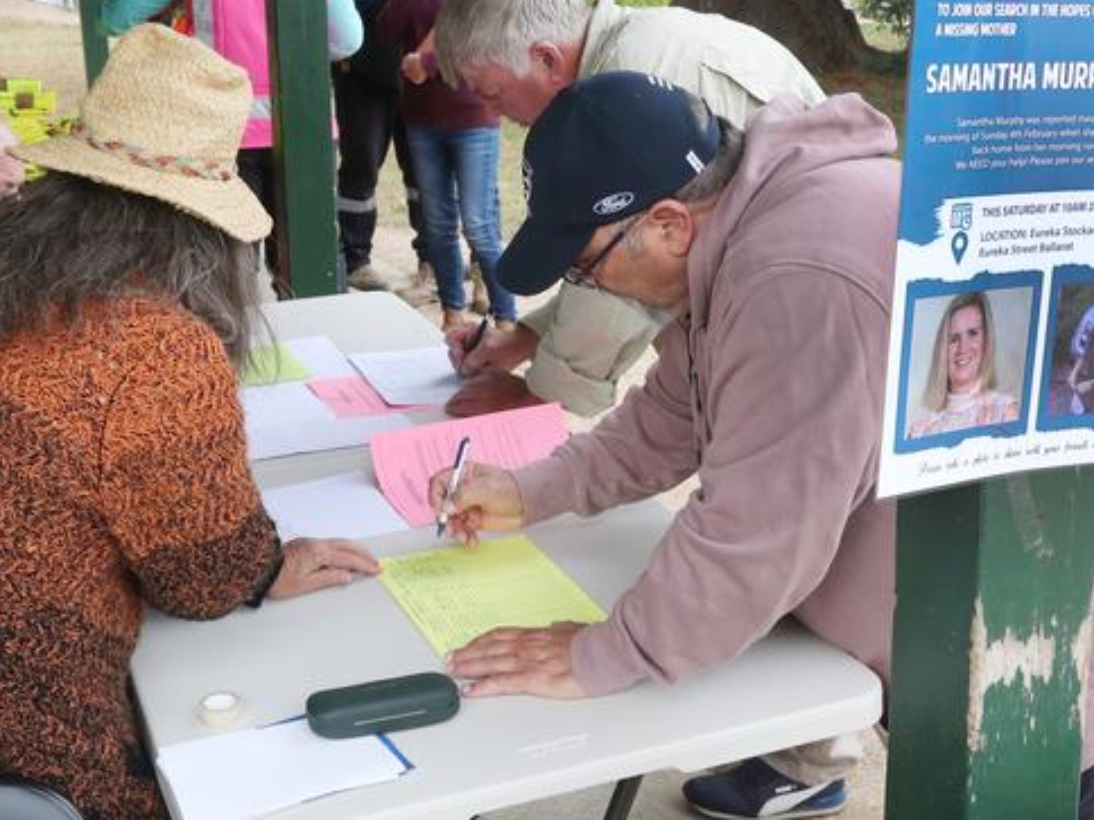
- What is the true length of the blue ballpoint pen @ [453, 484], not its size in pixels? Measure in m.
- 0.14 metres
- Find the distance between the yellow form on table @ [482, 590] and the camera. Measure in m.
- 2.73 metres
